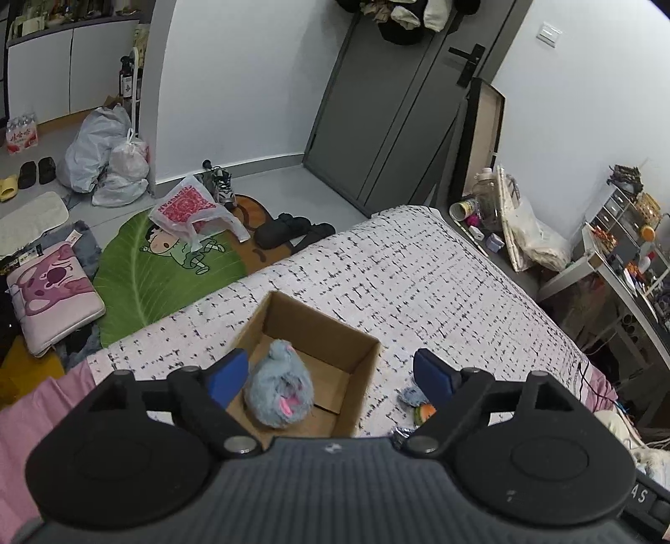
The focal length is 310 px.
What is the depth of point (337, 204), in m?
1.58
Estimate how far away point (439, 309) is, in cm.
57.0
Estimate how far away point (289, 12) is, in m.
0.94
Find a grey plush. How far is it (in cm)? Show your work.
Position in the image: (280, 380)
Edge pixels: (254, 367), (311, 408)
Span in pixels = sqrt((311 - 254)**2 + (408 - 367)**2) = 70 px
Actual span ~ 7.8 cm
Depth = focal length * actual span / span in pixels = 310 * 7.8 / 70 = 34.5 cm
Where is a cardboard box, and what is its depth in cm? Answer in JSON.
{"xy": [340, 355], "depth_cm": 41.0}
